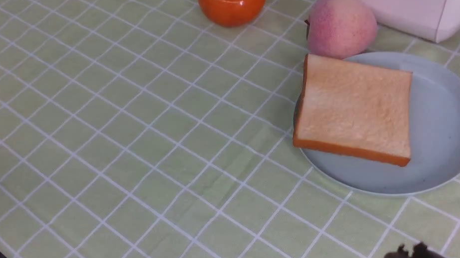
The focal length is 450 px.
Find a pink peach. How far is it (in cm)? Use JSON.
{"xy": [342, 33], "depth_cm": 49.1}
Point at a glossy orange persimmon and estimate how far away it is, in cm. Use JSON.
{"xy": [231, 7], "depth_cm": 56.5}
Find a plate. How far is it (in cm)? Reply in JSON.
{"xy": [446, 115], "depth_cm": 47.5}
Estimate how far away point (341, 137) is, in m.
0.445
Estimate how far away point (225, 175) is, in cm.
48.4
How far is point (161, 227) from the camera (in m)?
0.462
